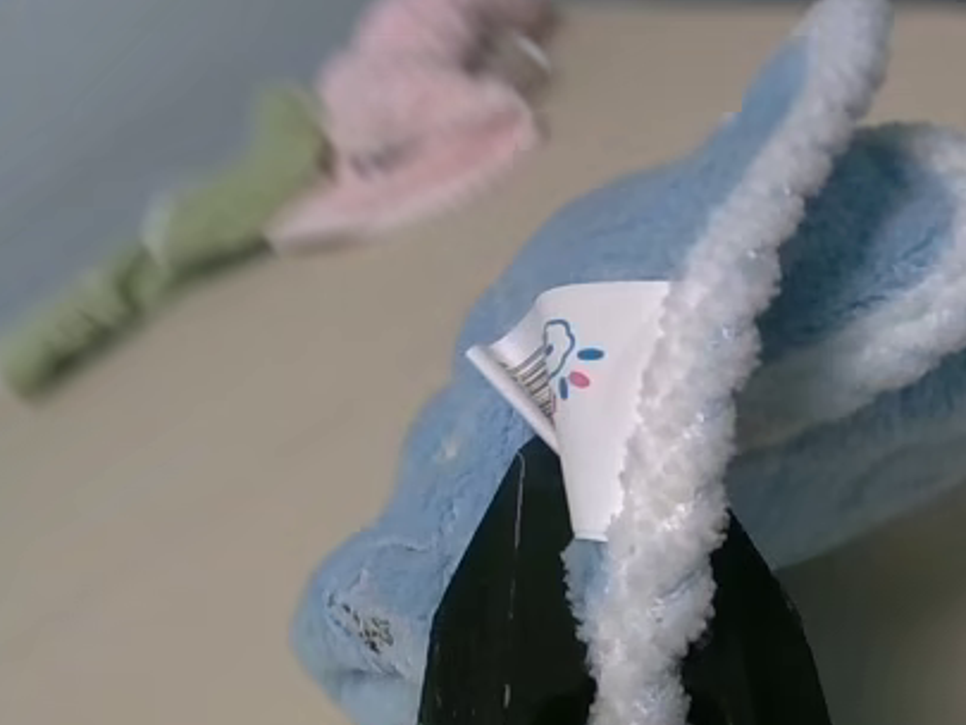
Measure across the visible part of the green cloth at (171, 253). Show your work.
Real span ≈ 27.4 cm
Opposite edges: (13, 395), (321, 120)
Apparent span = sqrt((321 - 13)^2 + (395 - 120)^2) = 413 px
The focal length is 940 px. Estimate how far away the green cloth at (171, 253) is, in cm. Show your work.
Distance from the camera = focal length * real span / apparent span = 940 * 27.4 / 413 = 62.4 cm
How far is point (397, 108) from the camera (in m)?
0.563
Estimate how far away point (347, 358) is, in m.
0.438
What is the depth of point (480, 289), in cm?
42.5
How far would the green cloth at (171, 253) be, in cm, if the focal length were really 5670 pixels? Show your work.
Distance from the camera = focal length * real span / apparent span = 5670 * 27.4 / 413 = 376.2 cm
